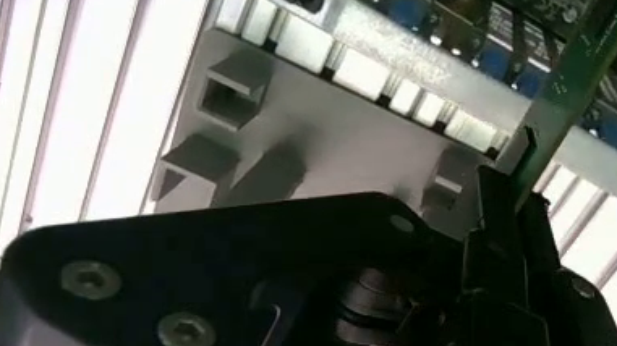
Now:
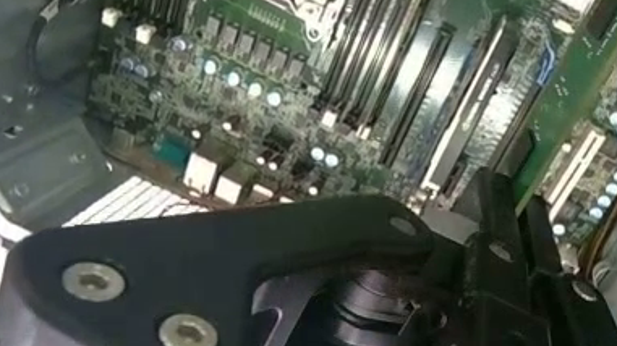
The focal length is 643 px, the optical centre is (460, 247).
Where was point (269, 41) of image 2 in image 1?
out of view
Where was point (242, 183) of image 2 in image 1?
out of view
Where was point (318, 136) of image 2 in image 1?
out of view
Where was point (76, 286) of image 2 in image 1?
on the gripper
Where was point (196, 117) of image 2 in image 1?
out of view
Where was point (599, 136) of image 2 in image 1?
out of view
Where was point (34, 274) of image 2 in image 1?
on the gripper
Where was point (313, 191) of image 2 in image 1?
out of view
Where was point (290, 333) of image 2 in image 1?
on the gripper
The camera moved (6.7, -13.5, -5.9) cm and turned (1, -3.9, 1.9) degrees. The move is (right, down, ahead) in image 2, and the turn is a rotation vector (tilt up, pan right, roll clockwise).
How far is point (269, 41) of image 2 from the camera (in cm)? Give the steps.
Match in image 1: out of view, so can't triangulate
Depth ≈ 36.7 cm
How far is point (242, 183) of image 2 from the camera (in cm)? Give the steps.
Match in image 1: out of view, so can't triangulate
Depth ≈ 38.9 cm
